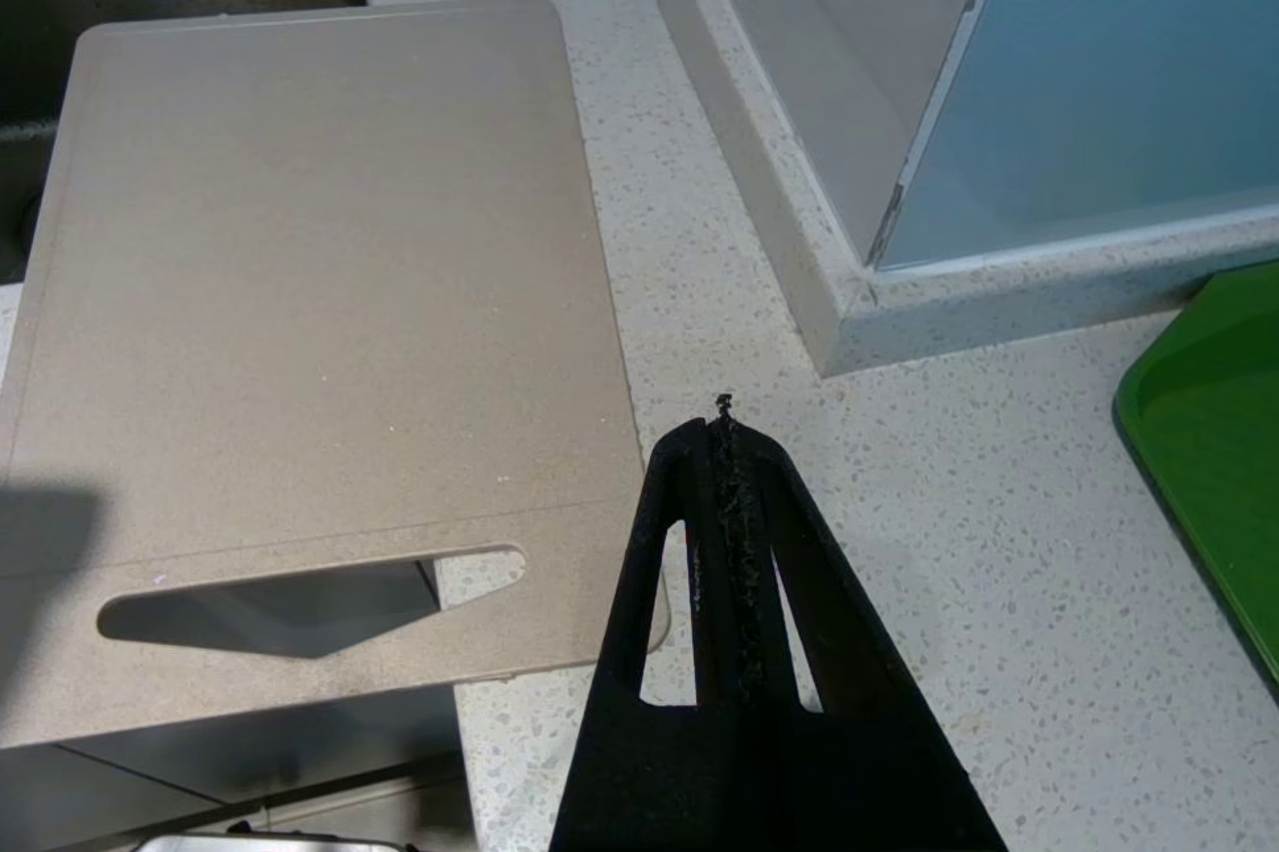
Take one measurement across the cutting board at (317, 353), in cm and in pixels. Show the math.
Physical size ≈ 25.0 cm
Opposite edges: (2, 393), (613, 317)
Apparent size = √((613 - 2)² + (393 - 317)²) = 616 px
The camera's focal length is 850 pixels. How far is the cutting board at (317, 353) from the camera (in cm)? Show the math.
Distance = focal length × physical size / apparent size = 850 × 25.0 / 616 = 34.5 cm
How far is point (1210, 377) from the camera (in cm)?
35.4
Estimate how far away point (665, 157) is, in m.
0.412
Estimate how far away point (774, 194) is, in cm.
35.5
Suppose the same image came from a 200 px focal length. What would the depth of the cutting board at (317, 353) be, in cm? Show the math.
Distance = focal length × physical size / apparent size = 200 × 25.0 / 616 = 8.1 cm
